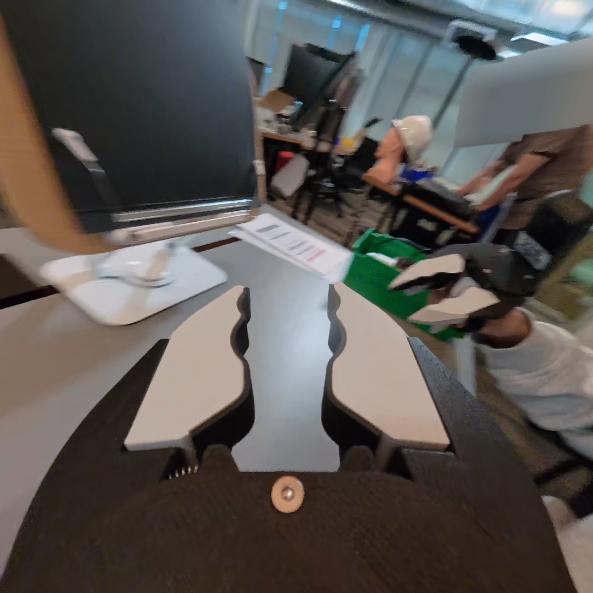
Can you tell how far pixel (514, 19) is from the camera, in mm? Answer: About 3722 millimeters.
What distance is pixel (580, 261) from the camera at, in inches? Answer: About 138.8 inches.
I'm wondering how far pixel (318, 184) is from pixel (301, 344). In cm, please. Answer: About 155.7 centimeters.
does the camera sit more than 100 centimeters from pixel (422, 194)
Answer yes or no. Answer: Yes.
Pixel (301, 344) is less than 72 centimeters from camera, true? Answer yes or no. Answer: Yes.
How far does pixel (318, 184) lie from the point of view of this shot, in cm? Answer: About 178.6 centimeters.
